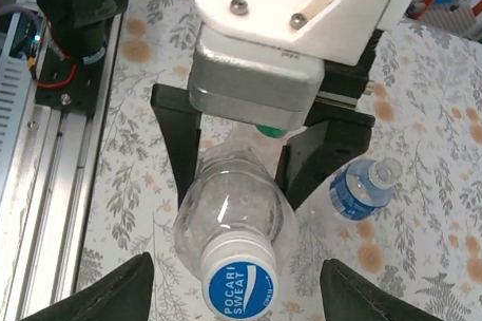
1. If the camera faces along -z, as in OpenGL, which would have the larger z coordinate, the cap at pixel [239, 284] or the blue-label bottle at pixel [359, 192]?
The cap.
2. If the blue-label bottle at pixel [359, 192] were pushed to the right in the image, would it end up nearer the photo's centre?
No.
3. After turning this image a quarter turn clockwise, is the blue-label bottle at pixel [359, 192] above or below the cap at pixel [239, 284]?
Below.
4. Dragging both straight at the camera, does the cap at pixel [239, 284] reach it after the blue-label bottle at pixel [359, 192]?
No.
